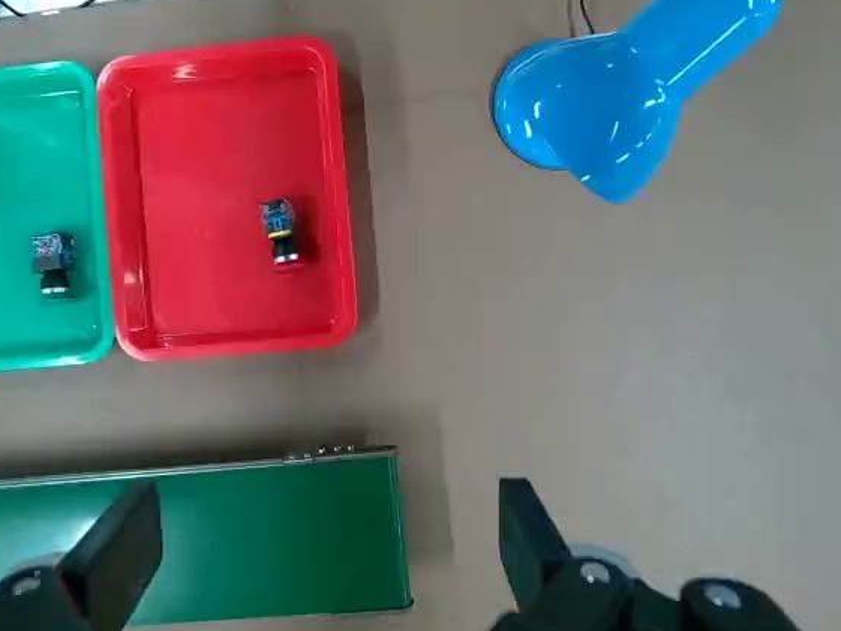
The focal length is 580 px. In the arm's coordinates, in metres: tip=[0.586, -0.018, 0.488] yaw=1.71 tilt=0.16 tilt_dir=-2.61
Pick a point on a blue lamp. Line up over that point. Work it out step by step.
Blue lamp: pixel (589, 105)
Where the gripper would land: (387, 342)
Error right in the picture ≈ 0.125 m
Error up in the picture ≈ 0.157 m
Picture right, in the arm's axes = (cos(yaw), sin(yaw)) = (cos(1.71), sin(1.71)) = (-0.139, 0.990)
Picture up, in the arm's axes = (-sin(yaw), cos(yaw)) = (-0.990, -0.139)
Move = error right × picture right + error up × picture up = 0.125 × (-0.139, 0.990) + 0.157 × (-0.990, -0.139) = (-0.173, 0.102) m
Target = tip + move = (0.586, -0.018) + (-0.173, 0.102) = (0.413, 0.084) m
Length of the move = √((-0.173)² + 0.102²) = 0.201 m
Lined up to begin with (within 0.02 m)? 0.201 ≥ 0.02, so no
